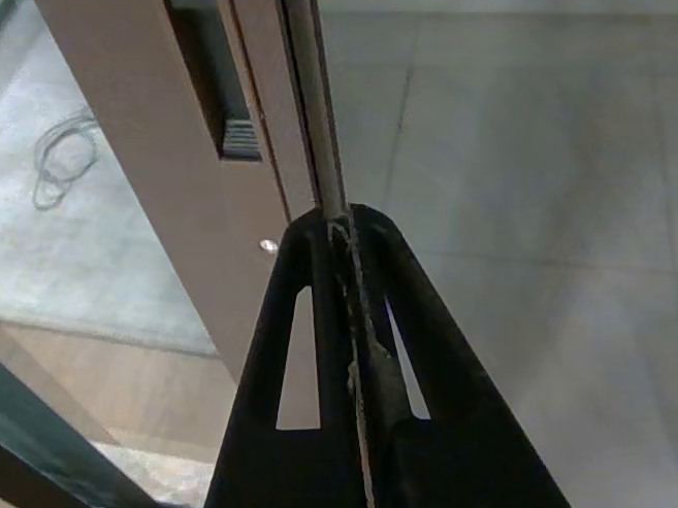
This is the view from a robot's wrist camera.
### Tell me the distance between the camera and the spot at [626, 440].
around 1.23 m

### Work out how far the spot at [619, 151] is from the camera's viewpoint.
around 1.57 m

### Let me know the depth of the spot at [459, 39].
around 1.83 m

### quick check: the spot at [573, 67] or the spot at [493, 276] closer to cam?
the spot at [493, 276]

